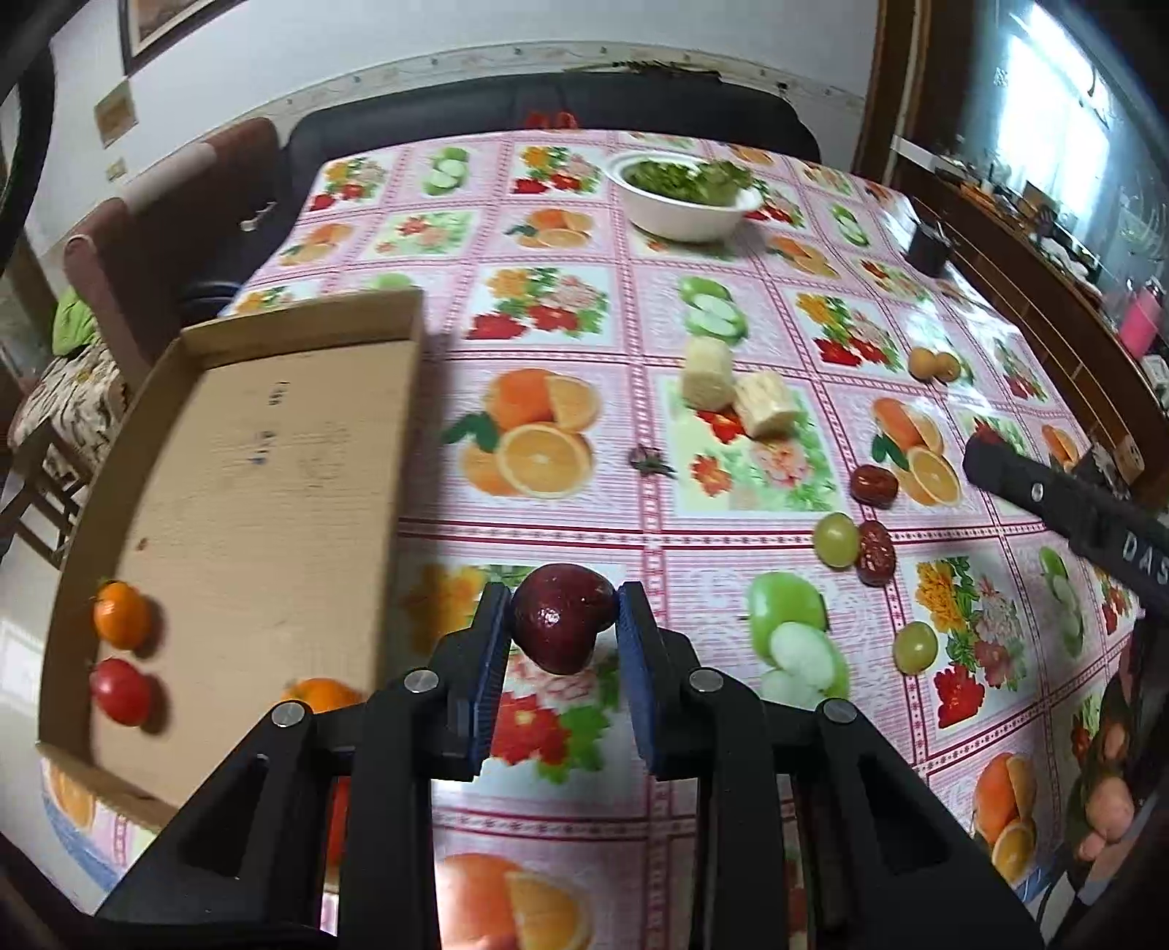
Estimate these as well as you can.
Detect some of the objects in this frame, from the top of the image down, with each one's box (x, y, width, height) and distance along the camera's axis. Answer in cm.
- white bowl: [605, 151, 159, 92], 32.5 cm
- green leafy vegetable: [624, 160, 129, 47], 32.4 cm
- cardboard box: [38, 291, 384, 538], 19.9 cm
- banana piece: [681, 336, 54, 75], 22.4 cm
- banana piece: [734, 370, 65, 69], 21.1 cm
- red date: [849, 464, 50, 44], 19.3 cm
- green grape: [813, 512, 46, 57], 17.5 cm
- red date: [856, 520, 40, 67], 16.7 cm
- green grape: [894, 621, 45, 55], 14.1 cm

